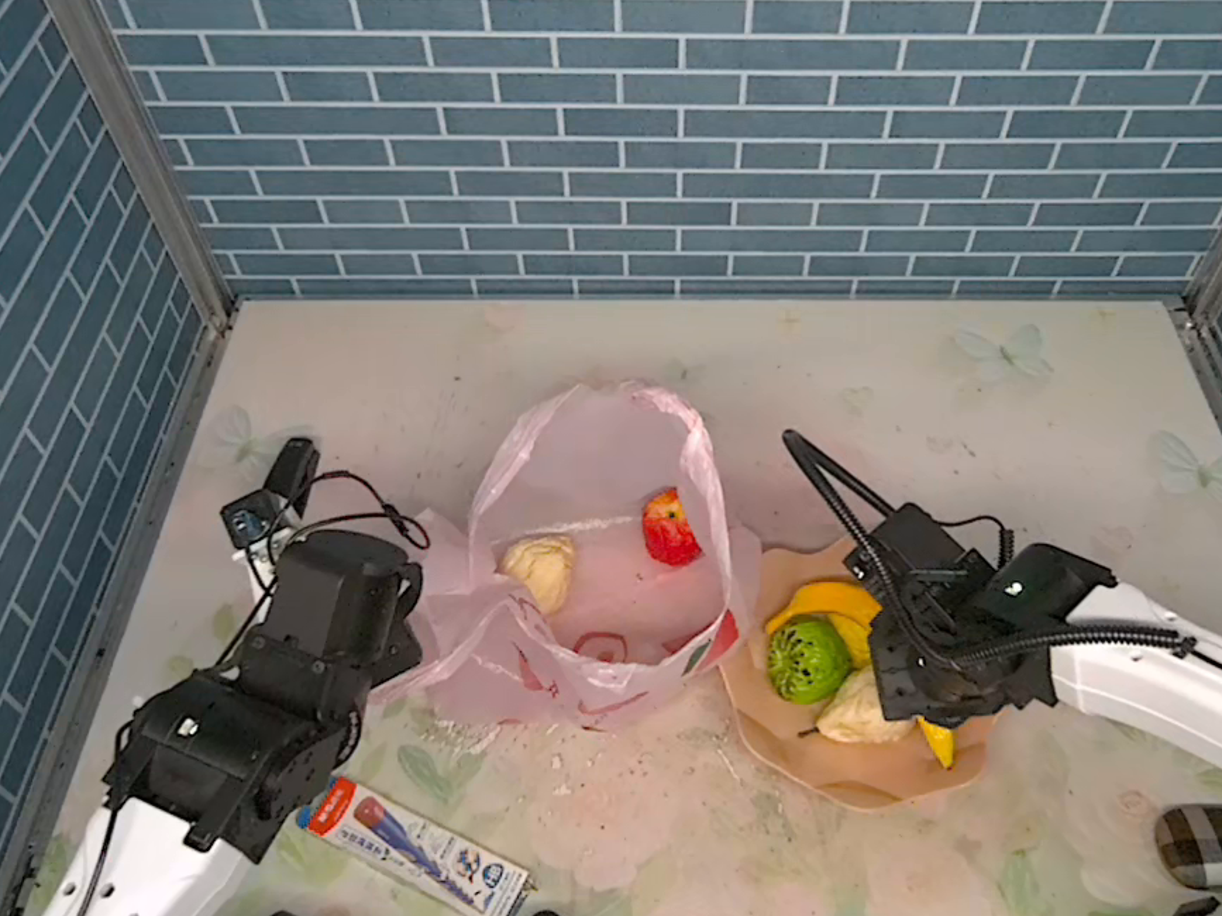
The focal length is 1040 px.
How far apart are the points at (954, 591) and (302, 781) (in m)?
0.39
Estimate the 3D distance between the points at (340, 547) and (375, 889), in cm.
40.2
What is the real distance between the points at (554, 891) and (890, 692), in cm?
31.4
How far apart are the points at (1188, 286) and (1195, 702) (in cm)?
89.5
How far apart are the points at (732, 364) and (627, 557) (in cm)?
27.8
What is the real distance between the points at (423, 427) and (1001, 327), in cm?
67.2
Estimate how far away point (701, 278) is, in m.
1.26
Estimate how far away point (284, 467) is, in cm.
104.8
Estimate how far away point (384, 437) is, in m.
1.11
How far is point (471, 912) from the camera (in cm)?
80.1
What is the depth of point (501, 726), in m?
0.90
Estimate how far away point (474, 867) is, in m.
0.82
